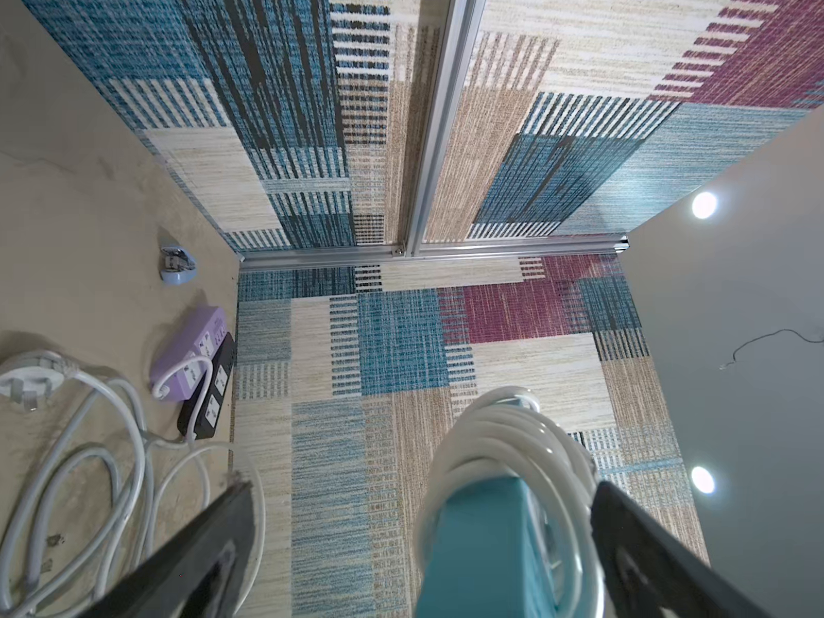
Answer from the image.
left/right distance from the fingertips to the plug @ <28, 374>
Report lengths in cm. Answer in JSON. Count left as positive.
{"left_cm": 28.3}
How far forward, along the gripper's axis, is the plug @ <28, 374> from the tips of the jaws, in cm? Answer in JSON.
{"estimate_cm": 13.4}
